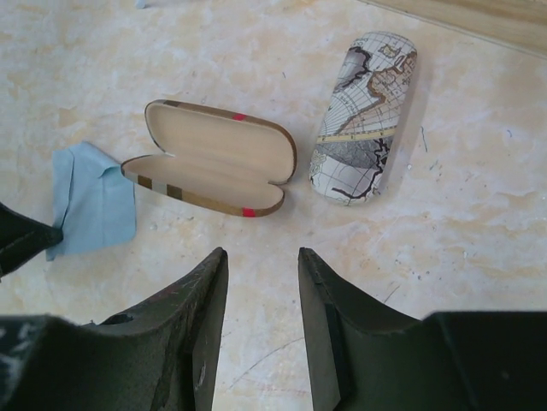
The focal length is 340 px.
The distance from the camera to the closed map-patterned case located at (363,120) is 27 cm.
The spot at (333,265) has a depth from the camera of 29 cm.
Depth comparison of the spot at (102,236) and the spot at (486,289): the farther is the spot at (102,236).
